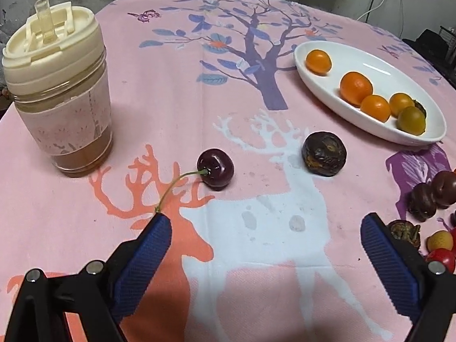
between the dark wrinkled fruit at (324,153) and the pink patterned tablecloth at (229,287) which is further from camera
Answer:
dark wrinkled fruit
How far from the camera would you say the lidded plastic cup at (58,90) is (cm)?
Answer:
10.8
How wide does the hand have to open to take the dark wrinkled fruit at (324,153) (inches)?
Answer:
1.7
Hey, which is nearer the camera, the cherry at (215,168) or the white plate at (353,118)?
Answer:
cherry
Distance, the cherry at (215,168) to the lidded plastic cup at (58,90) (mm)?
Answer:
125
